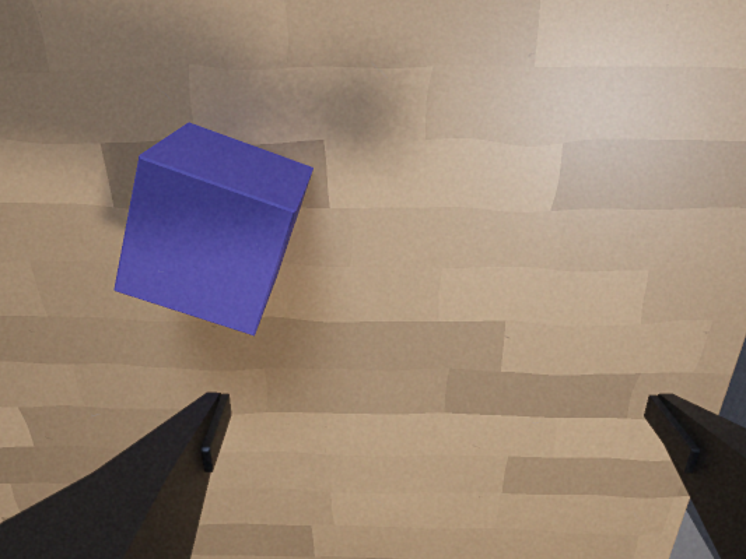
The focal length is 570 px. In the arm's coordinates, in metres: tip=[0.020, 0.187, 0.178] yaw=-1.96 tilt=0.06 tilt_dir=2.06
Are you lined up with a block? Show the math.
Block: at (210, 227)
Spot straight below the gripper: (411, 194)
Offset right in the picture ≈ -0.070 m
Offset up in the picture ≈ 0.006 m (measured in the arm's xy plane; from this camera angle, the point appears below the landing spot)
Picture right, in the arm's axes = (cos(yaw), sin(yaw)) = (cos(-1.96), sin(-1.96)) = (-0.379, -0.925)
Picture up, in the arm's axes = (-sin(yaw), cos(yaw)) = (0.925, -0.379)
Move = offset right × picture right + offset up × picture up = -0.070 × (-0.379, -0.925) + 0.006 × (0.925, -0.379) = (0.032, 0.062) m
Target = tip + move = (0.020, 0.187) + (0.032, 0.062) = (0.052, 0.249) m
Distance to move = √(0.032² + 0.062²) = 0.070 m
Lined up (within 0.02 m)? 0.070 ≥ 0.02, so no
